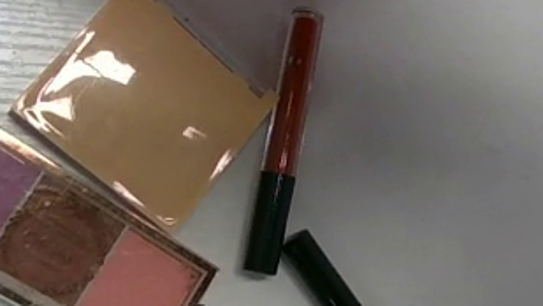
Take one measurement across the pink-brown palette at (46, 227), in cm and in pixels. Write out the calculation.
Actual span ≈ 4.4 cm
Opposite edges: (4, 295), (76, 181)
Apparent span = sqrt((76 - 4)^2 + (295 - 181)^2) = 135 px
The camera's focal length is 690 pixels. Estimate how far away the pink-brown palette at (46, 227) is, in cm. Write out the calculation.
Depth = focal length * actual span / apparent span = 690 * 4.4 / 135 = 22.5 cm
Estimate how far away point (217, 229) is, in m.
0.260
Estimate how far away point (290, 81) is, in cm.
26.6
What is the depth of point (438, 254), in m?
0.306
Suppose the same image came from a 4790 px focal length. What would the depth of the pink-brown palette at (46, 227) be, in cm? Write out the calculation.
Depth = focal length * actual span / apparent span = 4790 * 4.4 / 135 = 156.1 cm
